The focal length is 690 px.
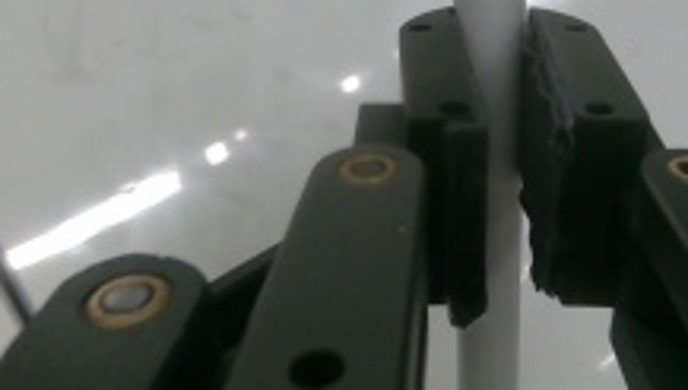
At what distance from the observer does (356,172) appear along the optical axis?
0.083 m

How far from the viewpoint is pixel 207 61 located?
0.164 meters

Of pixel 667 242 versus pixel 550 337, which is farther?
pixel 550 337

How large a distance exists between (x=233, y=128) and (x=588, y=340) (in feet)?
0.336

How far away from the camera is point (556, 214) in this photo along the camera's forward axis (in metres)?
0.088

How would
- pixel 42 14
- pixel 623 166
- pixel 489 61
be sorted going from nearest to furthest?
pixel 623 166
pixel 489 61
pixel 42 14

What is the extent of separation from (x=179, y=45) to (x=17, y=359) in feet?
0.370

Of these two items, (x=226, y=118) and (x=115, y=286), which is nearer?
(x=115, y=286)

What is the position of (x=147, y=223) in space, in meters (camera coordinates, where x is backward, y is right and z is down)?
(-0.160, -0.042, 0.006)

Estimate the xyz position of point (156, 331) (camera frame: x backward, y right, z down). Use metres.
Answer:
(-0.064, -0.016, 0.012)

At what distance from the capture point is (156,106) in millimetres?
162

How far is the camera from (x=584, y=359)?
0.172m

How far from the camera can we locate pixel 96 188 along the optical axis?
0.159 m

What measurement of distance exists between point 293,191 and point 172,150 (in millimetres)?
28

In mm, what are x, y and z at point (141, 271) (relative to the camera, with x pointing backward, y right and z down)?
(-71, -19, 7)

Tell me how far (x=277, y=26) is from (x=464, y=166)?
9.6 centimetres

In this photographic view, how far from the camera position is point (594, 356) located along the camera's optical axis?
0.565 feet

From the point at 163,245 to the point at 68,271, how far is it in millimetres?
19

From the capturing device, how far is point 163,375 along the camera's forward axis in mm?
60

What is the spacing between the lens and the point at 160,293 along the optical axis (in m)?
0.069

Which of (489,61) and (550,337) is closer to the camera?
(489,61)

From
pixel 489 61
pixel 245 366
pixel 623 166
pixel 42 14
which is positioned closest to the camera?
pixel 245 366

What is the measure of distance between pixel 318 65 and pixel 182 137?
0.036m
